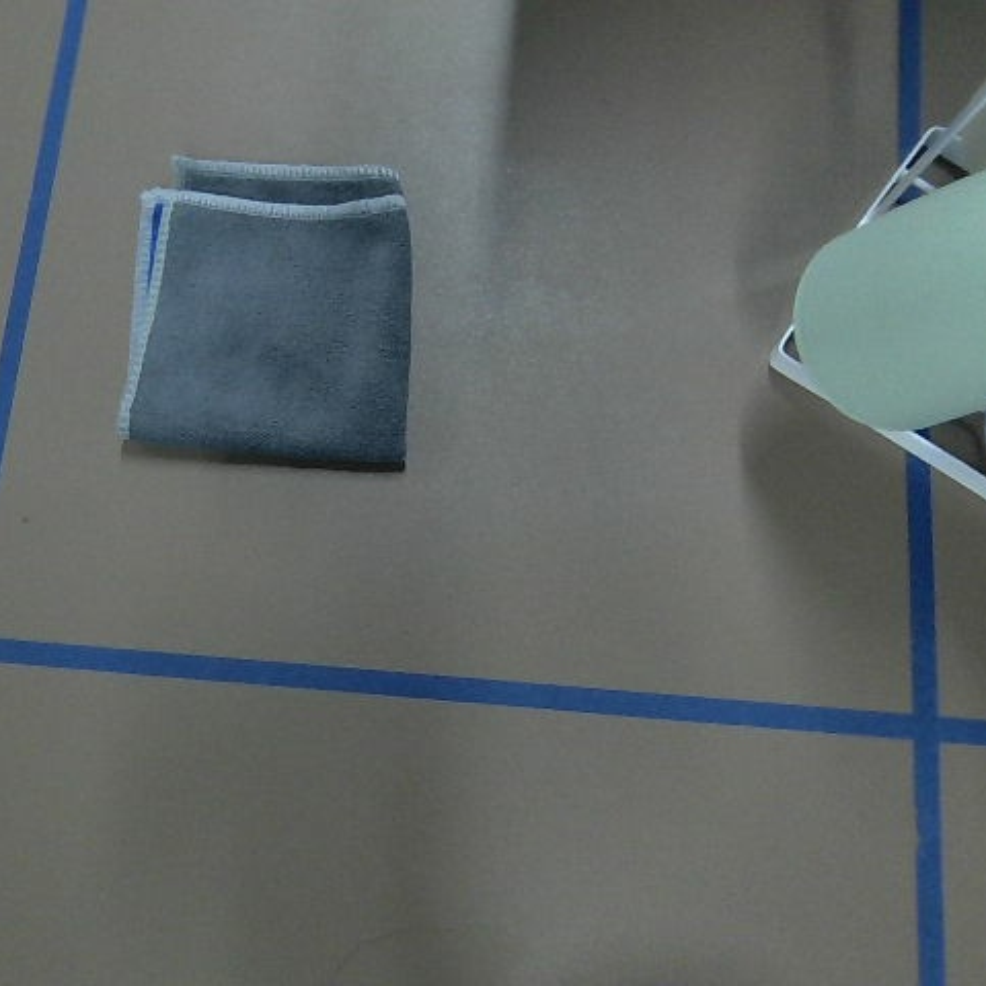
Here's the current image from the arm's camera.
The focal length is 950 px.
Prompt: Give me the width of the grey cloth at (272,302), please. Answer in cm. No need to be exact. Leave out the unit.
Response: 13

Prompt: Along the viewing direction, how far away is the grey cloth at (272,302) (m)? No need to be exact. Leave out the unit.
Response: 0.42

